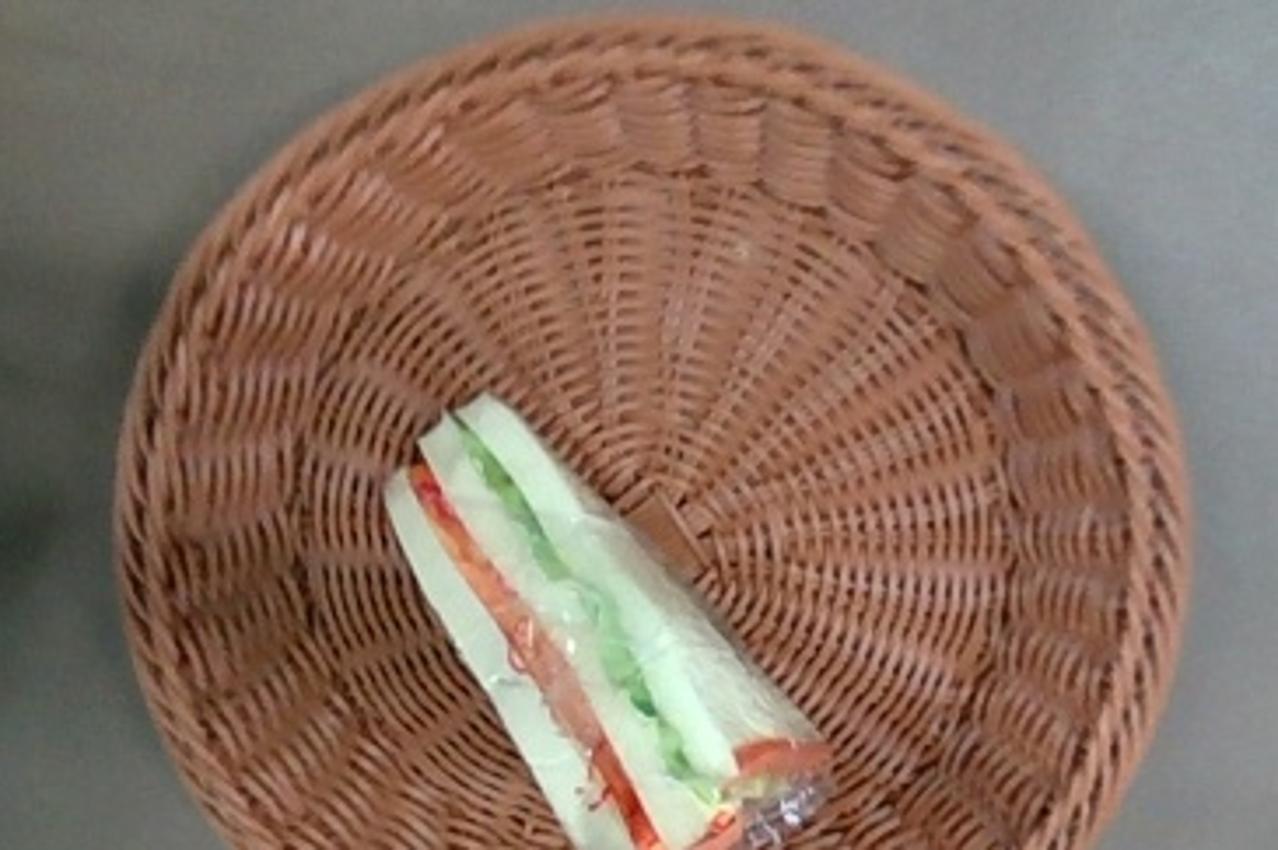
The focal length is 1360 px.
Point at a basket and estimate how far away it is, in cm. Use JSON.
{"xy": [1006, 400], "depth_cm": 38.6}
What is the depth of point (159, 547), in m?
0.38
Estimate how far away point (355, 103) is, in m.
0.34
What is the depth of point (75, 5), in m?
0.40
